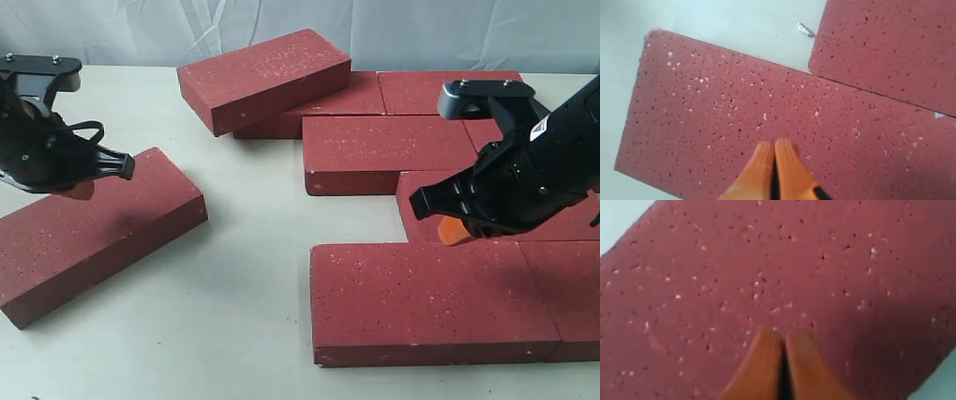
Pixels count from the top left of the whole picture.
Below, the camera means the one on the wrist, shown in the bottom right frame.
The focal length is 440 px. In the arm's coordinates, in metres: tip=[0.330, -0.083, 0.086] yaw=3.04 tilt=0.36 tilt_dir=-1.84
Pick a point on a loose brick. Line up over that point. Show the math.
Loose brick: pixel (836, 233)
Where the gripper would land: (773, 327)
Offset right in the picture ≈ 0.025 m
Offset up in the picture ≈ 0.038 m
Picture right, in the arm's axes = (cos(yaw), sin(yaw)) = (cos(3.04), sin(3.04)) = (-0.995, 0.101)
Picture up, in the arm's axes = (-sin(yaw), cos(yaw)) = (-0.101, -0.995)
Move = offset right · picture right + offset up · picture up = 0.025 · (-0.995, 0.101) + 0.038 · (-0.101, -0.995) = (-0.029, -0.035) m
Target = tip + move = (0.330, -0.083) + (-0.029, -0.035) = (0.301, -0.118) m
Distance to move = √((-0.029)² + (-0.035)²) = 0.045 m
Lined up before moving (within 0.02 m)? 0.045 ≥ 0.02, so no
